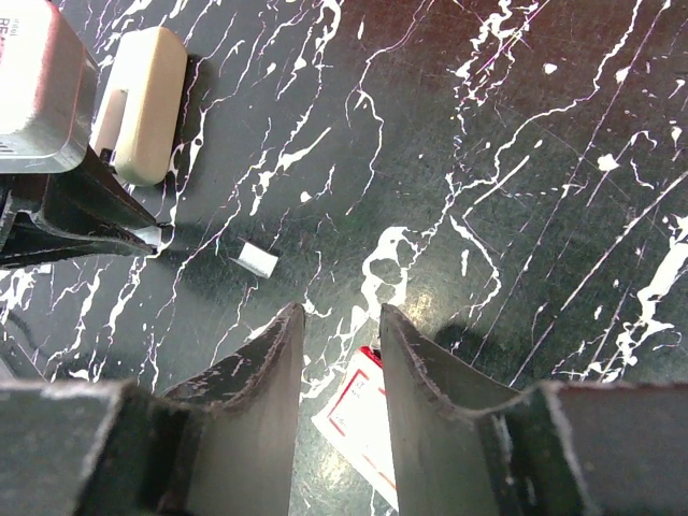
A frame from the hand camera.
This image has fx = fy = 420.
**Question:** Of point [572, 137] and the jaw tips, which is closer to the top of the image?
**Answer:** Point [572, 137].

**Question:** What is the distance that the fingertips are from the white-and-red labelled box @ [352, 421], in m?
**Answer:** 0.054 metres.

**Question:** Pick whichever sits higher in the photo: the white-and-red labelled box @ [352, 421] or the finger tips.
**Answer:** The finger tips.

